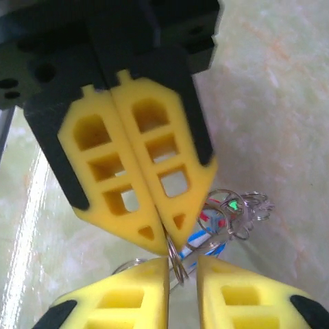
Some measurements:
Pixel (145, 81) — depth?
81 millimeters
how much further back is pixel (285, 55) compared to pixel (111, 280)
250 millimeters
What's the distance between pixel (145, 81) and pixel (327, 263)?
246 millimeters
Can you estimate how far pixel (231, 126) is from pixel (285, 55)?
136 millimeters
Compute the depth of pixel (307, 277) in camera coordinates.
227 millimeters
